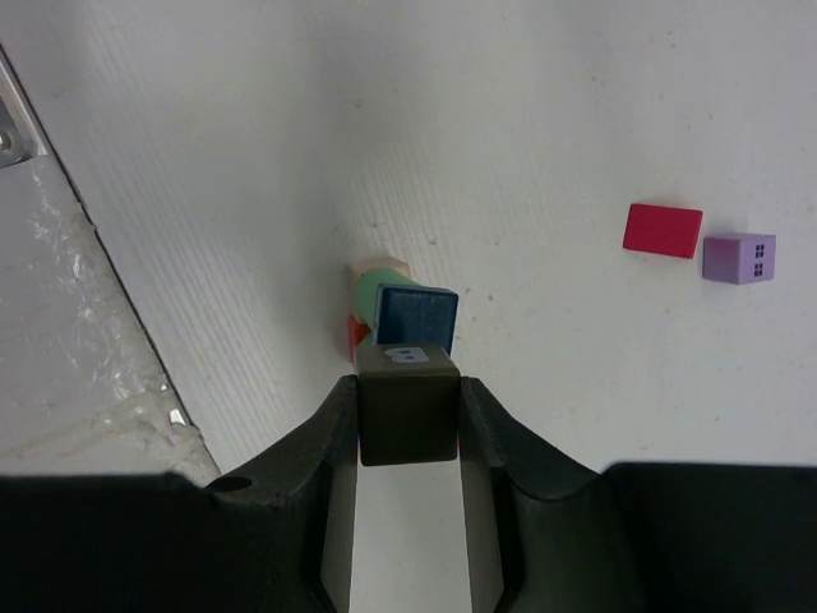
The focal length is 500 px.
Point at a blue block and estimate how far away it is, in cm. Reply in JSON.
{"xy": [415, 313], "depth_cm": 18.9}
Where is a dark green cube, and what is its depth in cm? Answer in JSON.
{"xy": [406, 382], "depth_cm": 14.0}
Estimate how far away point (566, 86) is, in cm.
29.2
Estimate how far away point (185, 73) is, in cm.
24.0
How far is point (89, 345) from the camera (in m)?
0.25
